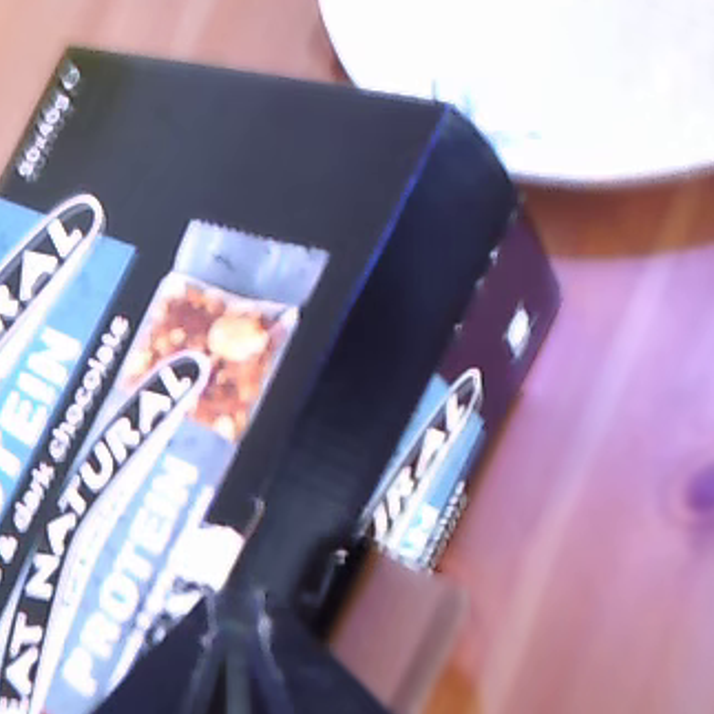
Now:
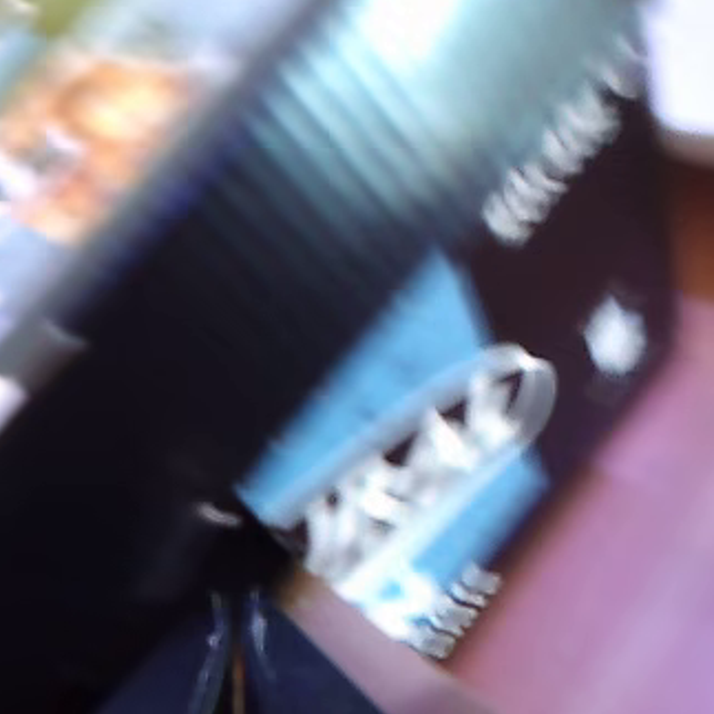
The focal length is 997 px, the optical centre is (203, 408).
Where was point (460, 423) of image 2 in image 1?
[443, 430]
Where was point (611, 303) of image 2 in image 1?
[520, 312]
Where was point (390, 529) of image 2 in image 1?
[412, 498]
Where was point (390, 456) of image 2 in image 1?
[410, 464]
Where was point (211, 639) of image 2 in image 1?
on the gripper
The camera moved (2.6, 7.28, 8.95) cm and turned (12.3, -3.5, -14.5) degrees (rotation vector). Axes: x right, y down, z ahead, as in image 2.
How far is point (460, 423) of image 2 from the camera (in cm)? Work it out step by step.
Same point in image 1: (443, 430)
Lens distortion: small
With the camera's turn undone = (443, 430) rotated by (-12.3, 3.5, 14.5) degrees = (476, 720)
Disparity in y = 720 - 423 = 297 px
Pixels from centre = 720 - 408 = 312 px
Depth = (focal length · move down - pixels from centre · move ahead) / disparity = (997 · 7.28 - 312 · 8.95) / 297 = (7258.16 - 2792.4) / 297 = 4465.76 / 297 = 15.0 cm
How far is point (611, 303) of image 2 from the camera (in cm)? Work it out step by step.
Same point in image 1: (520, 312)
Lens distortion: small
With the camera's turn undone = (520, 312) rotated by (-12.3, 3.5, 14.5) degrees = (579, 618)
Disparity in y = 618 - 303 = 315 px
Pixels from centre = 618 - 408 = 210 px
Depth = (focal length · move down - pixels from centre · move ahead) / disparity = (997 · 7.28 - 210 · 8.95) / 315 = (7258.16 - 1879.5) / 315 = 5378.66 / 315 = 17.1 cm
